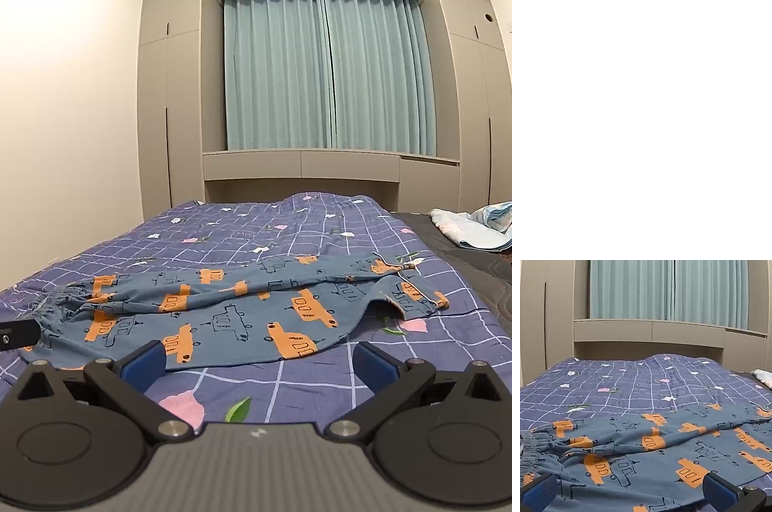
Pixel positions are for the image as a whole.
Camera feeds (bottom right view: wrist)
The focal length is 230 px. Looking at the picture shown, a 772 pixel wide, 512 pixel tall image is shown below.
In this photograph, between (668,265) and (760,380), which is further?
(668,265)

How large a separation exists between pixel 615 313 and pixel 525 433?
2.198 metres

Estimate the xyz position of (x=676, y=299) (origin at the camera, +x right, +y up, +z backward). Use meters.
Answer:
(0.346, 0.956, -2.343)

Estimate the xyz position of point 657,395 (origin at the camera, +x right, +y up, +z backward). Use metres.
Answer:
(0.039, -0.030, -0.758)

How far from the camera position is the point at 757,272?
6.801 ft

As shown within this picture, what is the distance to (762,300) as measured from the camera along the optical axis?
2.052m

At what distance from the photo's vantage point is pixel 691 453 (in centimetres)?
37.2

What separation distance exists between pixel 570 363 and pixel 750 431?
1.195 m

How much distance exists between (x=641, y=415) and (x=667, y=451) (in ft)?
0.612

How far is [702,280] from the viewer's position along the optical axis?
90.12 inches

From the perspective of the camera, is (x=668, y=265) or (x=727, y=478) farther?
(x=668, y=265)

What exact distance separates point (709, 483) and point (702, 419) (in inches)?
15.97

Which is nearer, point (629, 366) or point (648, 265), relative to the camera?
point (629, 366)

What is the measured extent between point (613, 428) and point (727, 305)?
2371mm

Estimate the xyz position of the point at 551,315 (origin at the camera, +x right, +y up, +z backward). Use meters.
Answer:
(-0.851, 0.674, -1.898)

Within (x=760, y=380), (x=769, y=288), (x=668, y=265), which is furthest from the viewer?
(x=668, y=265)

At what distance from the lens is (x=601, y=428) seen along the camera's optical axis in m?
0.460

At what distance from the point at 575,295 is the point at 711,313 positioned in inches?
56.55

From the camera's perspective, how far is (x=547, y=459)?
301mm

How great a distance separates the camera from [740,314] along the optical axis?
238.9 centimetres

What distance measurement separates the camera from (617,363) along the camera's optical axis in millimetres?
1434

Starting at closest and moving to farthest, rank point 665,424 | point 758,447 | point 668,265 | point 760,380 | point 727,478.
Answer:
point 727,478, point 758,447, point 665,424, point 760,380, point 668,265

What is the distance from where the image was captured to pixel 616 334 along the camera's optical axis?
1976 mm
